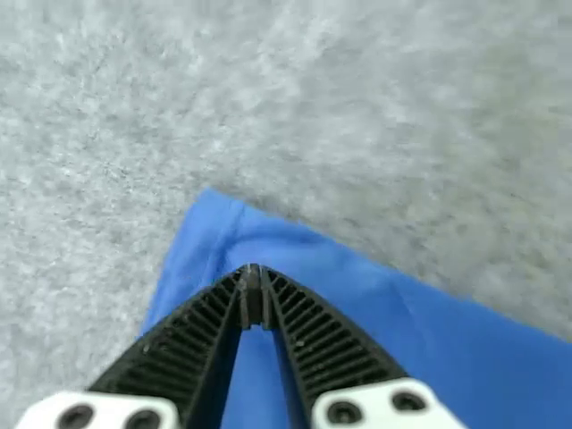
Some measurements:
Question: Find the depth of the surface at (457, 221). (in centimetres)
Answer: 16.8 cm

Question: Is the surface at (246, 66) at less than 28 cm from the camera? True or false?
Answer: true

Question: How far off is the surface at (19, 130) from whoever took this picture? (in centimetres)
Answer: 15.0 cm

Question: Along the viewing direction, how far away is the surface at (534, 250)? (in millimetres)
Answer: 177 mm

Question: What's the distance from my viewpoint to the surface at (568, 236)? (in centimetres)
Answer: 17.6 cm

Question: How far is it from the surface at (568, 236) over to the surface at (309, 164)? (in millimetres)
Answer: 119 mm

